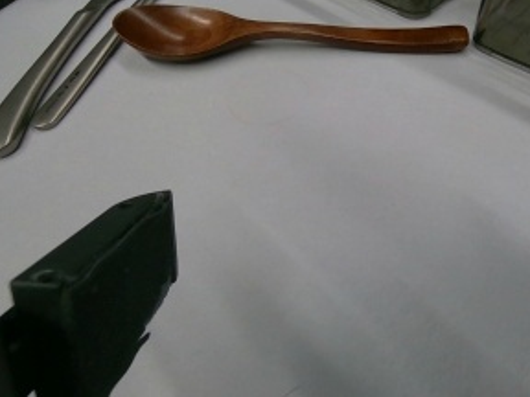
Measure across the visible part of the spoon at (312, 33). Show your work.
Physical size ≈ 17.6 cm
Edge pixels: (120, 33), (468, 33)
Size in the image = 468 − 120 = 348 px
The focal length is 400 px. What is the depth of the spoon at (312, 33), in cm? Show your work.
Distance from the camera = focal length × physical size ÷ size in the image = 400 × 17.6 ÷ 348 = 20.2 cm
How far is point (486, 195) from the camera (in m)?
0.149
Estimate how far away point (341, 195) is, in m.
0.155
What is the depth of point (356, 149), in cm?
16.7
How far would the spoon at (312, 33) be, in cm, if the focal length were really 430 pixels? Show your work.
Distance from the camera = focal length × physical size ÷ size in the image = 430 × 17.6 ÷ 348 = 21.7 cm
